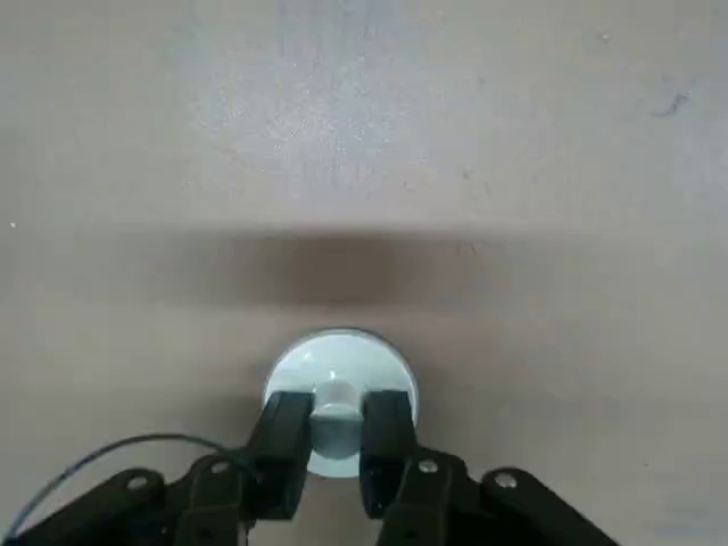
closer one? the single metal lid at (338, 377) / the spot at pixel (664, 395) Answer: single metal lid at (338, 377)
closer one? the spot at pixel (711, 429) / the spot at pixel (160, 104) Answer: spot at pixel (160, 104)
What distance is there between the single metal lid at (338, 377) and the spot at pixel (391, 67) (centimeters)? Digits only. Answer: 11.4
Would you say the spot at pixel (391, 67) lies more than 21 cm from where the camera is? (yes/no) Answer: no
What's the distance between the spot at pixel (711, 429) and the spot at pixel (174, 360) (centimeters)? Digits only. Answer: 22.7
